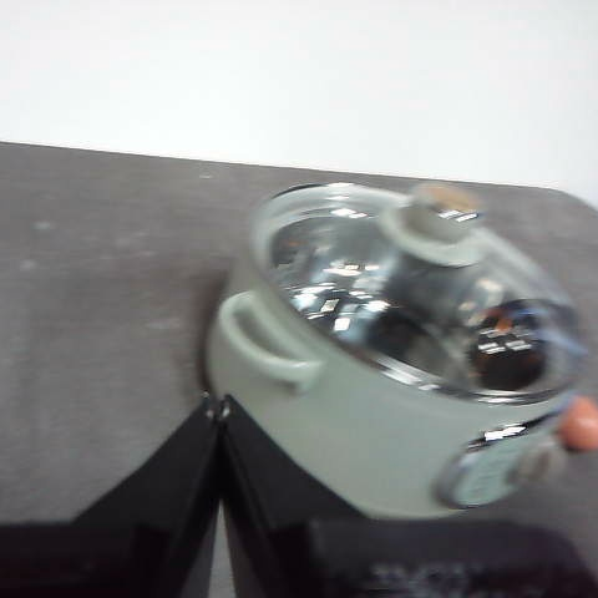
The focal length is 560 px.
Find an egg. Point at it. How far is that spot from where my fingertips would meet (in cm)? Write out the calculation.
Where the fingertips would meet: at (218, 414), depth ≈ 13.3 cm
Egg: at (586, 425), depth ≈ 48.0 cm
Ahead = object depth − fingertip depth = 48.0 − 13.3 = 34.7 cm
Right of the fingertips ≈ 31.0 cm
Down from the fingertips ≈ 7.9 cm
Straight-line distance = √(ahead² + right² + down²) = √(34.7² + 31.0² + 7.9²) = 47.2 cm
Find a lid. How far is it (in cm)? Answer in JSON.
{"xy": [396, 300], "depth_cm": 50.4}
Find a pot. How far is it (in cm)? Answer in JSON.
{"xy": [334, 430], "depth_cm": 33.4}
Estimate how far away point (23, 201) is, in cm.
61.3
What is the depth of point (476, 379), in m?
0.459
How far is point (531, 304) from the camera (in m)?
0.434
